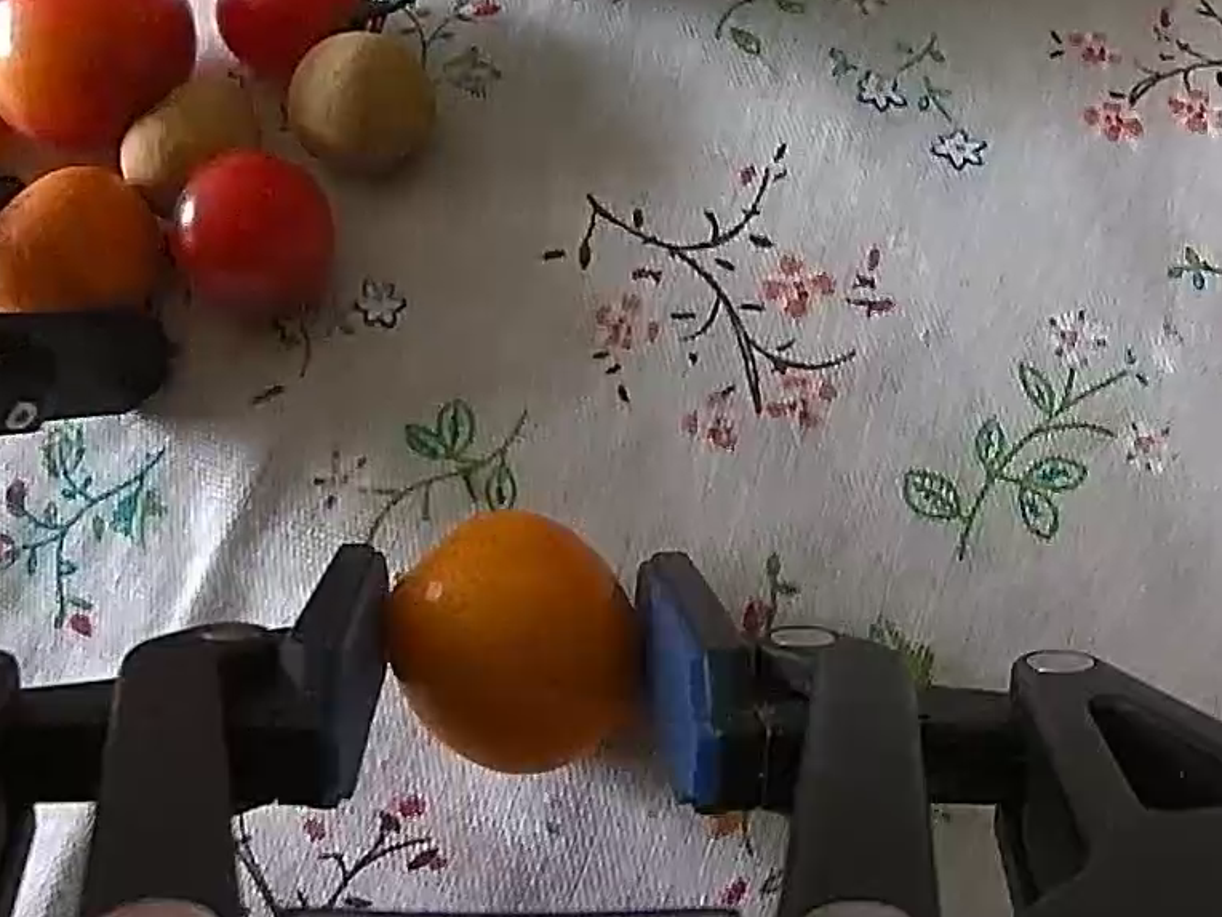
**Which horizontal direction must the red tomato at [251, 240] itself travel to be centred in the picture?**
right

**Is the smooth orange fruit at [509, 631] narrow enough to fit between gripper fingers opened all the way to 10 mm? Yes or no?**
no

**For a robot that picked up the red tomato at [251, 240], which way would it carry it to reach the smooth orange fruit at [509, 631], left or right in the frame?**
right

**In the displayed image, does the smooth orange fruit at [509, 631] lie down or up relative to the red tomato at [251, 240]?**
down

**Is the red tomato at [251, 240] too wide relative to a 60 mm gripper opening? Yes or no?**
no

